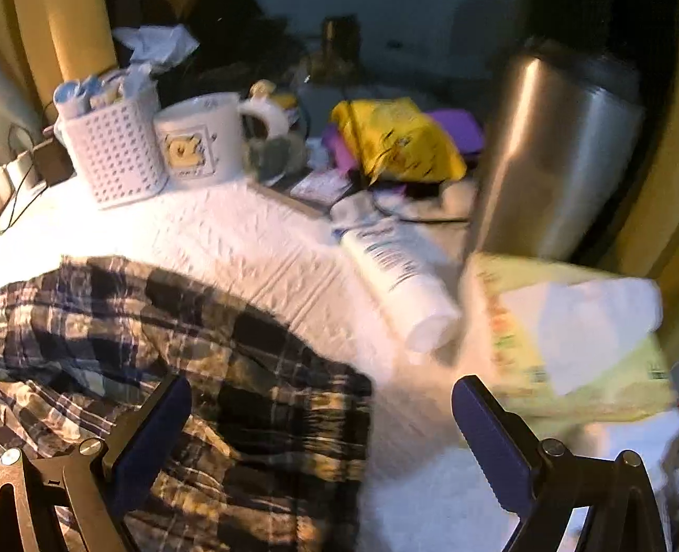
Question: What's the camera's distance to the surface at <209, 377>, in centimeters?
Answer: Looks like 11.4 cm.

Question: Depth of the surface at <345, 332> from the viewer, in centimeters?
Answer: The depth is 18.5 cm.

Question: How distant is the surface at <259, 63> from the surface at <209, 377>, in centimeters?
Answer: About 40.8 cm.

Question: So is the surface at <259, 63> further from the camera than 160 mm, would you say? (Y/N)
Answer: Y

